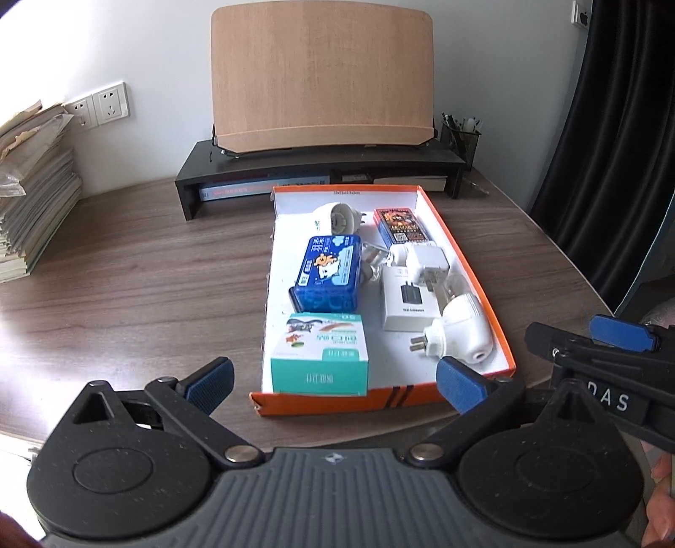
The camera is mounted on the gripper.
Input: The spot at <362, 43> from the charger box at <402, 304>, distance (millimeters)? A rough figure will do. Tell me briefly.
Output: About 443 millimeters.
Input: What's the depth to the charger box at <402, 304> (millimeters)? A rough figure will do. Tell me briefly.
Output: Estimated at 318 millimeters.
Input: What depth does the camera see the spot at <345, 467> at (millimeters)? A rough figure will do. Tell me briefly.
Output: 56 millimeters.
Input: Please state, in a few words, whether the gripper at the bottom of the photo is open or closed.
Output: The gripper is open.
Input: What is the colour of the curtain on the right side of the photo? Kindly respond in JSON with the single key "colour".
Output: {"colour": "black"}
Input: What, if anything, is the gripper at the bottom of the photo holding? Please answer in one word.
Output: Nothing
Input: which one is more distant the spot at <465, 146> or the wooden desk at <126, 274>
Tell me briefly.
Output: That's the spot at <465, 146>.
